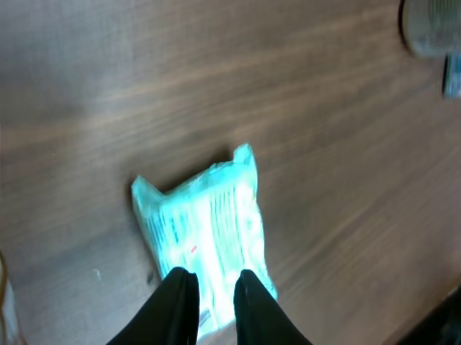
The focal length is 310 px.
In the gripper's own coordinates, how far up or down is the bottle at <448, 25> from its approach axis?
Move the gripper 7.1 cm up.
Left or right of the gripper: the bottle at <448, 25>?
That's right.
